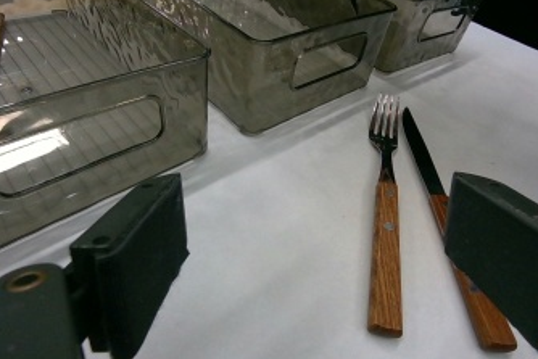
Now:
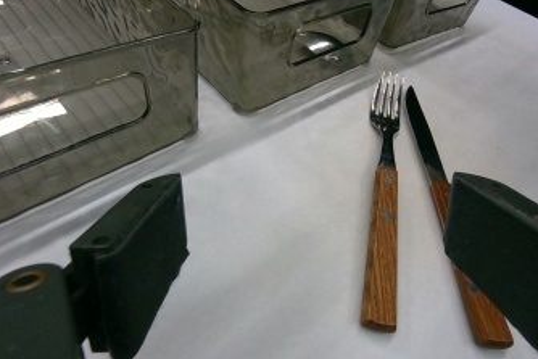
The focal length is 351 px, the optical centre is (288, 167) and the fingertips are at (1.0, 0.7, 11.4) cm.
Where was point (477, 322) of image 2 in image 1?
[480, 326]
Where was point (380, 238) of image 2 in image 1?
[383, 247]
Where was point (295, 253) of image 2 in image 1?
[302, 263]
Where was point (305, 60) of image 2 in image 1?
[306, 84]
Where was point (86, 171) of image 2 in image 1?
[102, 189]
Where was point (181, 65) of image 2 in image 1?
[191, 89]
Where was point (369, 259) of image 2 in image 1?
[374, 268]
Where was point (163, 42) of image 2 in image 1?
[176, 68]
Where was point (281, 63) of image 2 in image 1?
[284, 87]
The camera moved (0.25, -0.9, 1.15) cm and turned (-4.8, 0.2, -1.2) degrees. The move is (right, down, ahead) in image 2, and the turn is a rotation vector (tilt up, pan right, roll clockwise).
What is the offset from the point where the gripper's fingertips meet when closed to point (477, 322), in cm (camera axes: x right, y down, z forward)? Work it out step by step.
Match in image 1: (480, 326)
Lens distortion: small
With the camera's turn undone = (480, 326) rotated by (4.8, -0.2, 1.2) degrees = (469, 295)
Disparity in y = 295 - 322 = -27 px
Pixels from centre = 295 - 167 = 128 px
Depth = (focal length × move down - pixels from centre × move ahead) / disparity = (351 × (-0.9) - 128 × 1.15) / (-27) = (-315.9 - 147.2) / (-27) = -463.1 / (-27) = 17.2 cm
Right of the camera = (x - centre x) × depth / focal length = (477 - 288) × 17.2 / 351 = 9.3 cm
Down from the camera = (y - centre y) × depth / focal length = (322 - 167) × 17.2 / 351 = 7.6 cm
From the fingertips = (right, down, depth) - fingertips = (9.3, 7.6, 17.2) - (1.0, 0.7, 11.4) = (8.3, 6.9, 5.8) cm
Between the fingers? no
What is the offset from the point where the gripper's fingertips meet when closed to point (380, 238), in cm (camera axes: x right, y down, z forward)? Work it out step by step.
Match in image 1: (383, 247)
Lens distortion: small
With the camera's turn undone = (383, 247) rotated by (4.8, -0.2, 1.2) degrees = (379, 218)
Disparity in y = 218 - 238 = -20 px
Pixels from centre = 218 - 167 = 51 px
Depth = (focal length × move down - pixels from centre × move ahead) / disparity = (351 × (-0.9) - 51 × 1.15) / (-20) = (-315.9 - 58.65) / (-20) = -374.55 / (-20) = 18.7 cm
Right of the camera = (x - centre x) × depth / focal length = (380 - 288) × 18.7 / 351 = 4.9 cm
Down from the camera = (y - centre y) × depth / focal length = (238 - 167) × 18.7 / 351 = 3.8 cm
From the fingertips = (right, down, depth) - fingertips = (4.9, 3.8, 18.7) - (1.0, 0.7, 11.4) = (3.9, 3.1, 7.3) cm
Between the fingers? no
